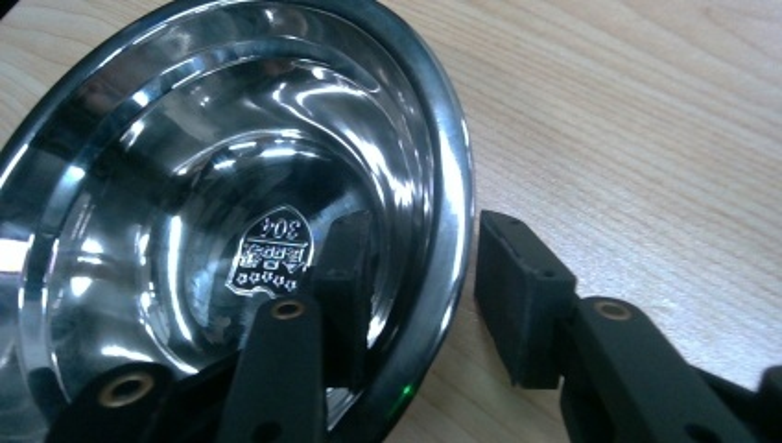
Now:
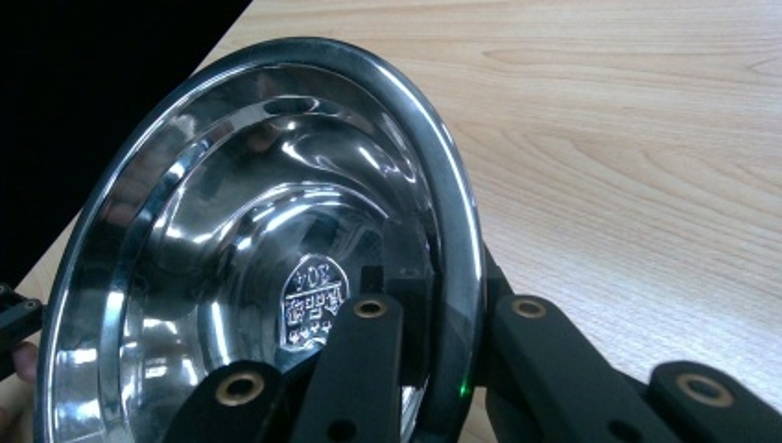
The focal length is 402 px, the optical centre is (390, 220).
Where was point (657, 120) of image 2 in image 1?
out of view
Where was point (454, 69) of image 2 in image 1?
out of view
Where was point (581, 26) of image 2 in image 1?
out of view
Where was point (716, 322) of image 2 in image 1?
out of view
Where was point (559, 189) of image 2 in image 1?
out of view
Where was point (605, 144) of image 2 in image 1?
out of view
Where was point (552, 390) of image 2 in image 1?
on the gripper
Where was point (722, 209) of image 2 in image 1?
out of view
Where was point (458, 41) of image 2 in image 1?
out of view
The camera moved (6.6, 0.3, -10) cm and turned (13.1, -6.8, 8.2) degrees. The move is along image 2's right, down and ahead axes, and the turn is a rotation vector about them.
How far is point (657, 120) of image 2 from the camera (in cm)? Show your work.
Same point in image 1: out of view, so can't triangulate
Depth by eye ≈ 17.4 cm
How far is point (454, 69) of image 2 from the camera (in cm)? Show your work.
Same point in image 1: out of view, so can't triangulate
Depth by eye ≈ 24.8 cm
